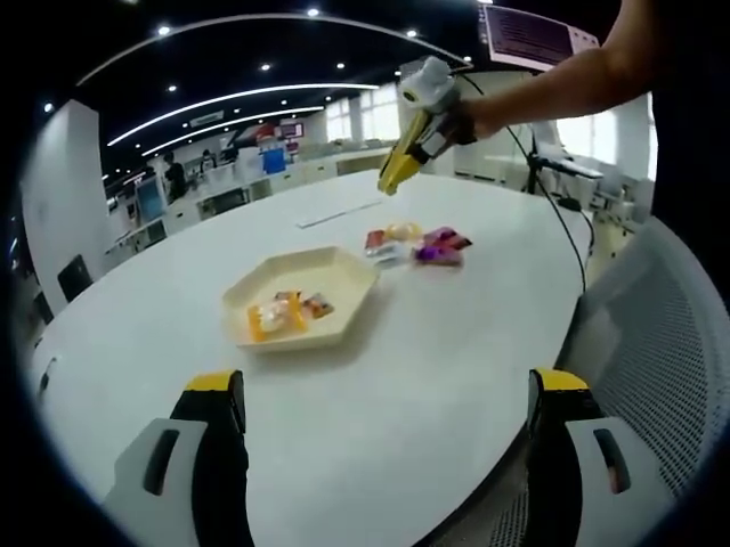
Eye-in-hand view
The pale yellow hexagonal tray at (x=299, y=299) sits 0.295 m from the camera.
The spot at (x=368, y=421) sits 0.176 m from the camera.
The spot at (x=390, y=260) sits 0.406 m from the camera.
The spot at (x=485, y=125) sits 0.282 m from the camera.
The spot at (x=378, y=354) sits 0.240 m from the camera.
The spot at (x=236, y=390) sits 0.079 m from the camera.
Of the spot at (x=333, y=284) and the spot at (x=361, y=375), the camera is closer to the spot at (x=361, y=375).
